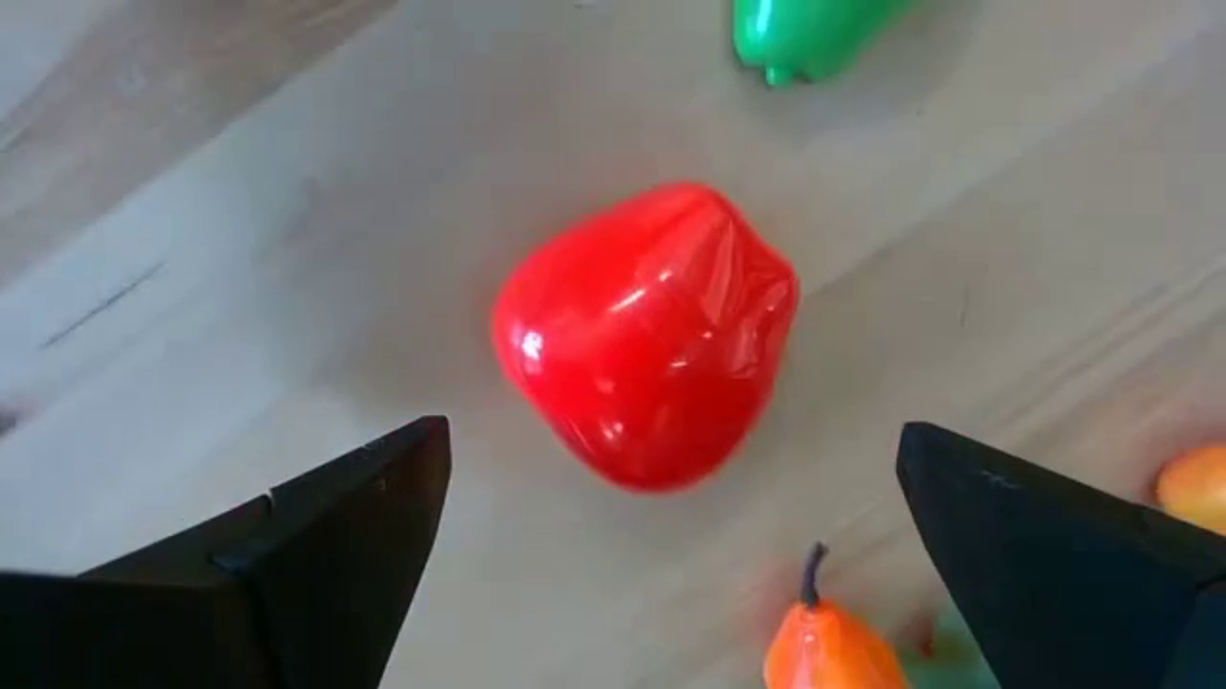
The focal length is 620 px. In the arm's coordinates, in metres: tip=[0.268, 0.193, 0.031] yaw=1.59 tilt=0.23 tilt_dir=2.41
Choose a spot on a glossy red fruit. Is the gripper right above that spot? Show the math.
Glossy red fruit: pixel (644, 312)
Spot straight below the gripper: (674, 457)
Offset right in the image ≈ -0.006 m
Offset up in the image ≈ 0.026 m
Image right, in the arm's axes = (cos(yaw), sin(yaw)) = (cos(1.59), sin(1.59)) = (-0.019, 1.000)
Image up, in the arm's axes = (-sin(yaw), cos(yaw)) = (-1.000, -0.019)
Move = offset right × image right + offset up × image up = -0.006 × (-0.019, 1.000) + 0.026 × (-1.000, -0.019) = (-0.026, -0.006) m
Target = tip + move = (0.268, 0.193) + (-0.026, -0.006) = (0.242, 0.187) m
Distance to move = √((-0.026)² + (-0.006)²) = 0.027 m
Lined up (within 0.02 m)? 0.027 ≥ 0.02, so no
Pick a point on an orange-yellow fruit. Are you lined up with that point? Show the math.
Orange-yellow fruit: pixel (1194, 475)
Spot straight below the gripper: (674, 457)
Offset right in the image ≈ 0.127 m
Offset up in the image ≈ -0.017 m
Image right, in the arm's axes = (cos(yaw), sin(yaw)) = (cos(1.59), sin(1.59)) = (-0.019, 1.000)
Image up, in the arm's axes = (-sin(yaw), cos(yaw)) = (-1.000, -0.019)
Move = offset right × image right + offset up × image up = 0.127 × (-0.019, 1.000) + (-0.017) × (-1.000, -0.019) = (0.015, 0.127) m
Target = tip + move = (0.268, 0.193) + (0.015, 0.127) = (0.283, 0.320) m
Distance to move = √(0.015² + 0.127²) = 0.128 m
Lined up (within 0.02 m)? 0.128 ≥ 0.02, so no
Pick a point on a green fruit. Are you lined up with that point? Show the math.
Green fruit: pixel (797, 37)
Spot straight below the gripper: (674, 457)
Offset right in the image ≈ 0.022 m
Offset up in the image ≈ 0.072 m
Image right, in the arm's axes = (cos(yaw), sin(yaw)) = (cos(1.59), sin(1.59)) = (-0.019, 1.000)
Image up, in the arm's axes = (-sin(yaw), cos(yaw)) = (-1.000, -0.019)
Move = offset right × image right + offset up × image up = 0.022 × (-0.019, 1.000) + 0.072 × (-1.000, -0.019) = (-0.072, 0.021) m
Target = tip + move = (0.268, 0.193) + (-0.072, 0.021) = (0.196, 0.214) m
Distance to move = √((-0.072)² + 0.021²) = 0.075 m
Lined up (within 0.02 m)? 0.075 ≥ 0.02, so no
